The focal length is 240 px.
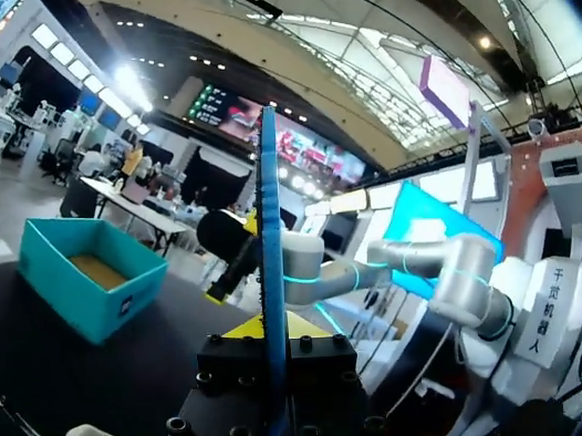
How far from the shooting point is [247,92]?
610.9 centimetres

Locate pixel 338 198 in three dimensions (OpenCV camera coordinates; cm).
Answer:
(128.4, -52.8, 629.2)

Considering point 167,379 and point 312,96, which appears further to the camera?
point 312,96

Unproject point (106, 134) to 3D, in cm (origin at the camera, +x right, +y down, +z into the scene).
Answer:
(-473.0, -222.9, 439.4)

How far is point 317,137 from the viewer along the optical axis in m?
6.639

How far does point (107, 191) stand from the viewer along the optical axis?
1.814m

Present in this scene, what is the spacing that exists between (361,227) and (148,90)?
765.7 cm

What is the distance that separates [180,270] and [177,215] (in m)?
0.878

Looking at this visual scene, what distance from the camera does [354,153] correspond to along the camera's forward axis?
668.1 cm

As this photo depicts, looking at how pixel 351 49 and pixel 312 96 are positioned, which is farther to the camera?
pixel 312 96

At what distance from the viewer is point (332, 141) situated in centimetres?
669.1

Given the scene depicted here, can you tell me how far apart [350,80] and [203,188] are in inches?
194.40

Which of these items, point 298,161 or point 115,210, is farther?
point 298,161

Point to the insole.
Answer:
(272, 240)

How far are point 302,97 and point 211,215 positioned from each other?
6.096 meters

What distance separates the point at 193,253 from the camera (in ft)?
8.032

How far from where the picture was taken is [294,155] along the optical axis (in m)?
6.583

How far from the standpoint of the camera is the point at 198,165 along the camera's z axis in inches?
245.65
